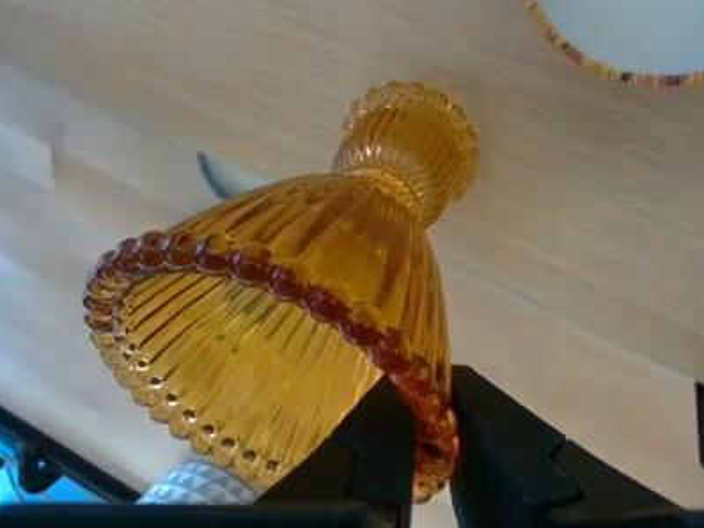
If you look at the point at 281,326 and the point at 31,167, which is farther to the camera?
the point at 31,167

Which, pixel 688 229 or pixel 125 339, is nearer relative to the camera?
pixel 125 339

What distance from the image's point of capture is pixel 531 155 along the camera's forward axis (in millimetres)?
153

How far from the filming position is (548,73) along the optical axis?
14.3cm

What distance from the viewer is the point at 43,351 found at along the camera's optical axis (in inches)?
23.17

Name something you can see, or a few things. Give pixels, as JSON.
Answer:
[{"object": "amber glass candle stick holder", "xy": [288, 303]}]

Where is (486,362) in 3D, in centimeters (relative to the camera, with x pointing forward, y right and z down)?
(36.1, 8.6, 6.3)

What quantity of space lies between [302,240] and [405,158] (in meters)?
0.054

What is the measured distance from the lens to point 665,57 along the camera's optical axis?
0.100m

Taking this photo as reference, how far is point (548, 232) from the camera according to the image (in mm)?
159

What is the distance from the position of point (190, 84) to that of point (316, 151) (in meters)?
0.048

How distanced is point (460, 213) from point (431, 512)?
347 millimetres

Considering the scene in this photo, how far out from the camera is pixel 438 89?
15.6 cm

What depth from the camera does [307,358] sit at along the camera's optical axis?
0.427 feet

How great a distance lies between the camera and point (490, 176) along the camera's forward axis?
160mm

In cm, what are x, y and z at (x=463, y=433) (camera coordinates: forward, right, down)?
(8.3, 1.6, 2.5)

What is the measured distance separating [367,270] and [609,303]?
0.099 m

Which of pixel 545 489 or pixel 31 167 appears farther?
pixel 31 167
